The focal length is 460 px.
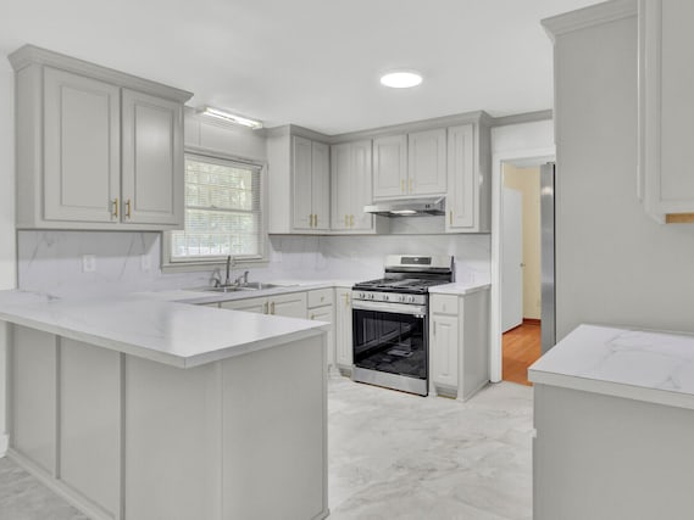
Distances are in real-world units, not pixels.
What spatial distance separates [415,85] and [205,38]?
1400 mm

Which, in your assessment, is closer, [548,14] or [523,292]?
[548,14]

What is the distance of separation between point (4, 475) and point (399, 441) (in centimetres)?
221

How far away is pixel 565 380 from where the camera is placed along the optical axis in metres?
1.18

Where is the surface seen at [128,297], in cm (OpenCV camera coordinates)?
(-144, 25, 309)

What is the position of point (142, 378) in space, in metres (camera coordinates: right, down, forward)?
(-0.82, 0.47, 1.86)

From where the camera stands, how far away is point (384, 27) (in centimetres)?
234

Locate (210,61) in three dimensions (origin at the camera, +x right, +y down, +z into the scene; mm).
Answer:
(-815, -1188, 2778)

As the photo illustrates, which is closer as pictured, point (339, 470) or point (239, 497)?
point (239, 497)

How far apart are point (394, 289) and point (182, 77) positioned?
223 centimetres

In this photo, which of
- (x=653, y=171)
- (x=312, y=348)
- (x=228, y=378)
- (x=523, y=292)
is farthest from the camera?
(x=523, y=292)

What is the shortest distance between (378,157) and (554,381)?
3475 mm

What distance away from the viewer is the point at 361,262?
4.89 metres

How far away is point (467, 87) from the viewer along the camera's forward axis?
3183 mm

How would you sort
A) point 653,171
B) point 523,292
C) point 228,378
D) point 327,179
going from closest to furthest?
point 653,171
point 228,378
point 327,179
point 523,292

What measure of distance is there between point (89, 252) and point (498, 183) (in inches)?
128

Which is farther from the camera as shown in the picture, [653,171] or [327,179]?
[327,179]

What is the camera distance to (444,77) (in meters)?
3.01

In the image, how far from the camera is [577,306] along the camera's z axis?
1888 millimetres

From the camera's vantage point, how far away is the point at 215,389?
5.32 feet

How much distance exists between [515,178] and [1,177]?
20.0ft

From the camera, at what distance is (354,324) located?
4.16 m

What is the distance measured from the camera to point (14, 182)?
2.83m
